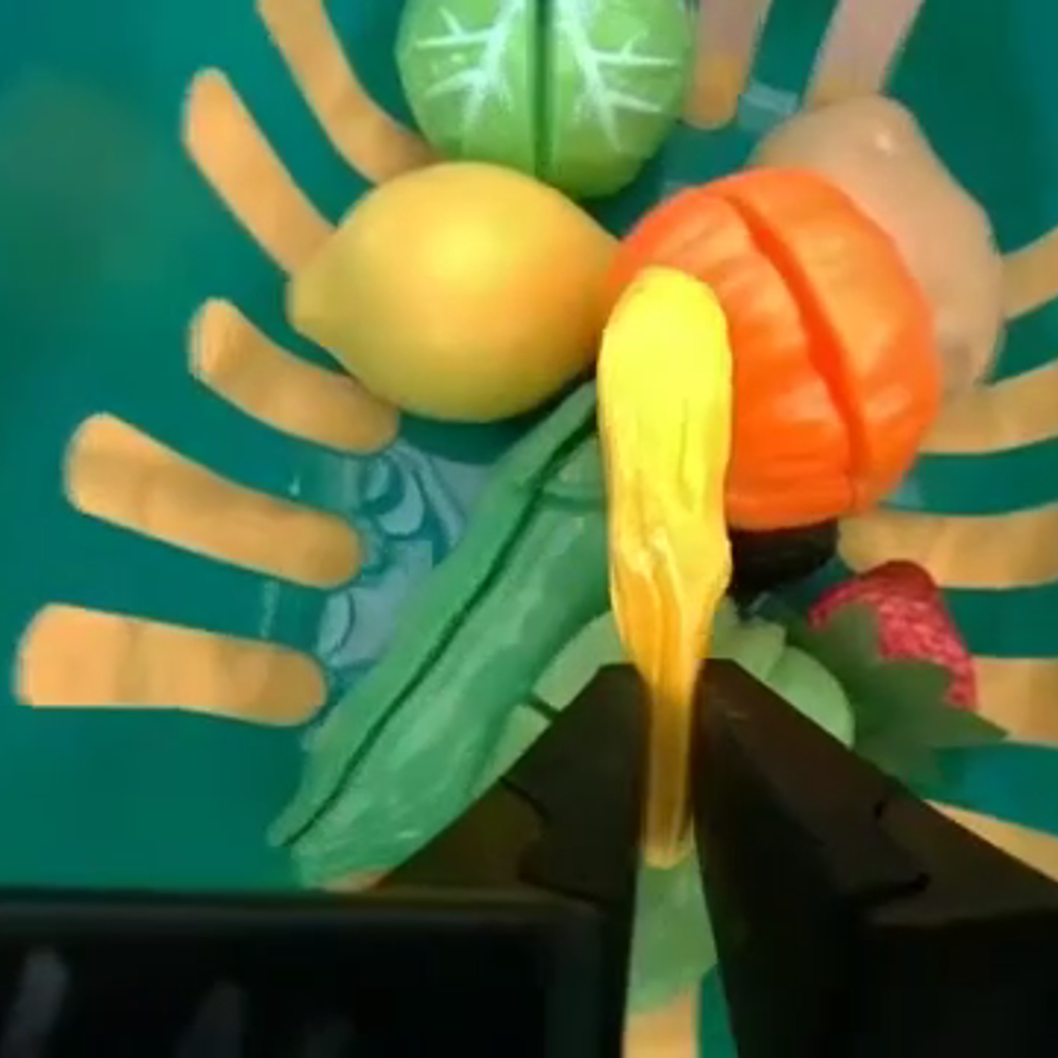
1. What's the grasp width for the small yellow fruit at pixel (x=445, y=292)?
A) 14 mm
B) 25 mm
C) 8 mm
D) 43 mm
D) 43 mm
2. please estimate depth for the small yellow fruit at pixel (x=445, y=292)
A) 145 mm
B) 69 mm
C) 33 mm
A) 145 mm
